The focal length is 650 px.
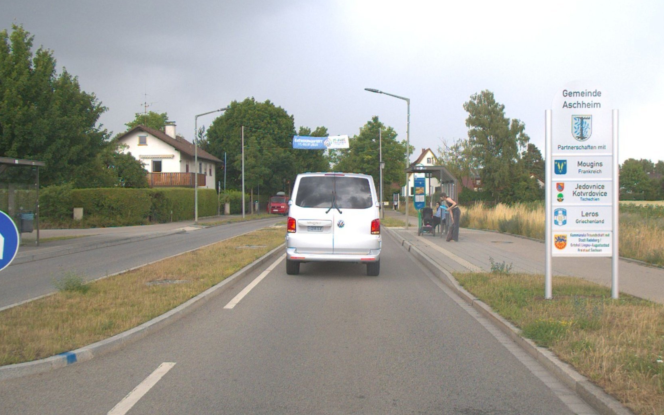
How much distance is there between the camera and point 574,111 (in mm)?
8957

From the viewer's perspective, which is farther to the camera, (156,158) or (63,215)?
(156,158)

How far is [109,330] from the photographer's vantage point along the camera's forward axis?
7015 mm

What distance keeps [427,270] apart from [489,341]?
722 centimetres

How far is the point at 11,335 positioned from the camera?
5.94 meters

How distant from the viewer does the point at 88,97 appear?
24.0 meters

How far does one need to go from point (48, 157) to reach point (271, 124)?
5677 centimetres

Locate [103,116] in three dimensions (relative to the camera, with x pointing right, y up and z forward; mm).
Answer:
(-8365, 3197, 24067)

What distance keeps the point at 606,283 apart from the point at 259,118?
68.2m

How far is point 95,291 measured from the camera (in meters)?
10.1

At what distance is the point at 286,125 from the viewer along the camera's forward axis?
259 feet

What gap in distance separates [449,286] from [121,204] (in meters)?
29.5

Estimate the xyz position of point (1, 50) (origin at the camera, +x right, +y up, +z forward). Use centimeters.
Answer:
(-1113, 505, 2227)

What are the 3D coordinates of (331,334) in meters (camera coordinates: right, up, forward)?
(0.00, -1.38, 7.42)

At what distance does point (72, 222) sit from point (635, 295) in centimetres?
3177

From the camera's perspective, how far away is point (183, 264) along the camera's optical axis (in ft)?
47.4

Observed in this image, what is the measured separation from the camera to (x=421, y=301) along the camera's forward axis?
31.6ft

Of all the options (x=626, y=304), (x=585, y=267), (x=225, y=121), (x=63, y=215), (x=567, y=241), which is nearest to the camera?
(x=626, y=304)

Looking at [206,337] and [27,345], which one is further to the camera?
[206,337]

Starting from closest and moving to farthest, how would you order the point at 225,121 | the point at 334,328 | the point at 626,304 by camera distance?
the point at 334,328
the point at 626,304
the point at 225,121

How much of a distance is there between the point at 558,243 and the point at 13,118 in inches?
707

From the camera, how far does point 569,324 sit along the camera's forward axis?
678cm

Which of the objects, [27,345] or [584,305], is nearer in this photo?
[27,345]
